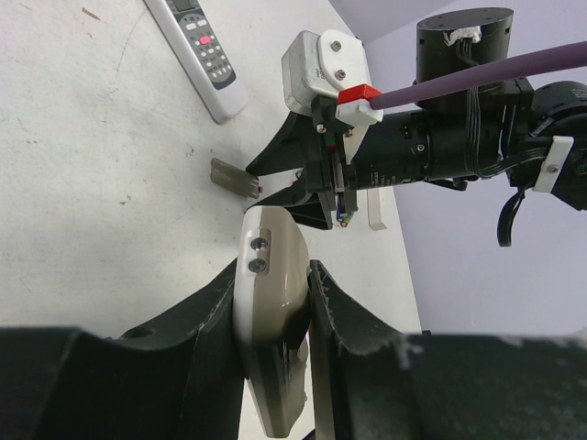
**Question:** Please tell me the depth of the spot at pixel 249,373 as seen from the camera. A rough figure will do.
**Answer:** 11 centimeters.

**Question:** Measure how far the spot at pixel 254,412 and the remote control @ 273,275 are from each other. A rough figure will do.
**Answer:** 24 centimeters.

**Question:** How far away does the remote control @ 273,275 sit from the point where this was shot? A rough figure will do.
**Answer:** 10 centimeters.

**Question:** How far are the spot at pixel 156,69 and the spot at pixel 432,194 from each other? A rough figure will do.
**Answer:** 69 centimeters.

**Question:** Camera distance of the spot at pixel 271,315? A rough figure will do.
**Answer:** 10 centimeters.

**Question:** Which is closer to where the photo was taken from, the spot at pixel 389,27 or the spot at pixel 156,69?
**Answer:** The spot at pixel 156,69.

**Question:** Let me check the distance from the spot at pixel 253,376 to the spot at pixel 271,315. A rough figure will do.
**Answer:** 3 centimeters.

